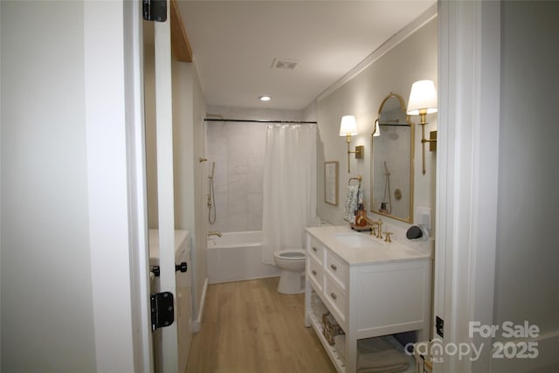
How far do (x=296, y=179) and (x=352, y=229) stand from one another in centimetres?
126

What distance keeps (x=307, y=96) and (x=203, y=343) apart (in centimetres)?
300

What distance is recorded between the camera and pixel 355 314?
1.61 meters

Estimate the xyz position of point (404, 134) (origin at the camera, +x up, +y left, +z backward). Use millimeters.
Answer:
(381, -911, -1963)

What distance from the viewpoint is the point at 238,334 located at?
238 centimetres

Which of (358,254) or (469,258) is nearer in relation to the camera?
(469,258)

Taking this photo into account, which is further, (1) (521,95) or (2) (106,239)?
(1) (521,95)

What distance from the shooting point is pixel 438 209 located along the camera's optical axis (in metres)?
0.86

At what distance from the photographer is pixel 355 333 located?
63.6 inches

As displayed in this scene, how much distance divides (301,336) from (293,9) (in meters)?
2.49

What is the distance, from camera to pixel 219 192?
4207 mm

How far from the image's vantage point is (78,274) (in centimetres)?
57

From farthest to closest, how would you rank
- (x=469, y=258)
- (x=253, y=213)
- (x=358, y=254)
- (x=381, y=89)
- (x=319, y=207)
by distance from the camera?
(x=253, y=213)
(x=319, y=207)
(x=381, y=89)
(x=358, y=254)
(x=469, y=258)

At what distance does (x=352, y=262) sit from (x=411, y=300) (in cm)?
50

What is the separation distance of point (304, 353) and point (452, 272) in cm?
172

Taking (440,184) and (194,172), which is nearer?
(440,184)

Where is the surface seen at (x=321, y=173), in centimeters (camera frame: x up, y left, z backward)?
(17, -56, -357)

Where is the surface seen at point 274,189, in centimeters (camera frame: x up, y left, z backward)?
(-4, 6, -348)

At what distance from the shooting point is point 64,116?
555mm

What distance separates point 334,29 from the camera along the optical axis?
1877 mm

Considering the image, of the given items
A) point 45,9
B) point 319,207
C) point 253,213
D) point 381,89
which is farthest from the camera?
point 253,213

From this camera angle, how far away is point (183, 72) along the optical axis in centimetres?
224

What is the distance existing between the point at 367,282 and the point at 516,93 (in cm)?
118
